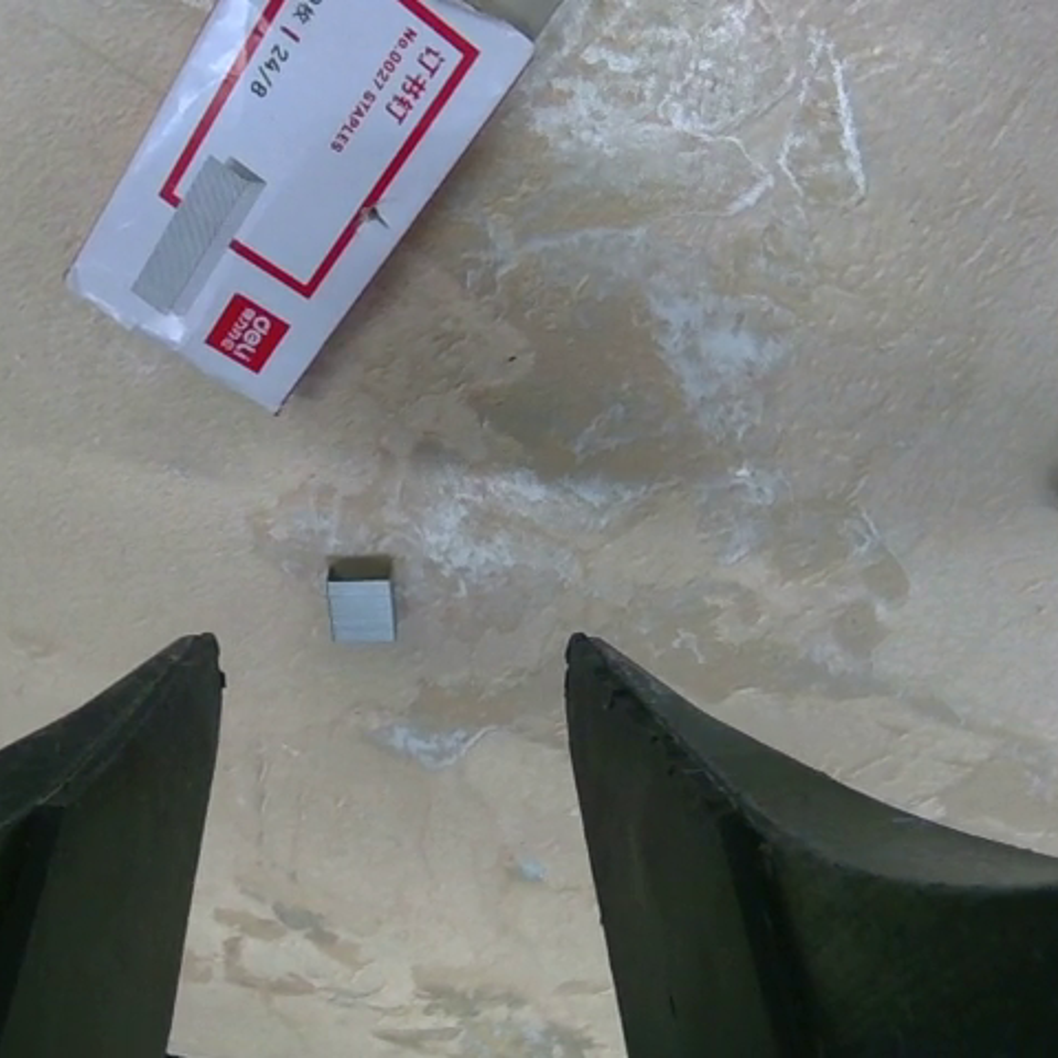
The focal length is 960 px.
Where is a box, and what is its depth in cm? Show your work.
Location: (331, 100)
Endpoints: (177, 80), (404, 231)
Size in the image = √((404 − 177)² + (231 − 80)²) = 273 px
True size ≈ 3.8 cm
Depth = focal length × true size ÷ size in the image = 960 × 3.8 ÷ 273 = 13.4 cm
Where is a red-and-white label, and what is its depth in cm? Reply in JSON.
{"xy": [247, 331], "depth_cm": 15.0}
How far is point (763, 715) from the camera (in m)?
0.202
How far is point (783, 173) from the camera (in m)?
0.146
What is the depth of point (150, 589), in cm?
19.2
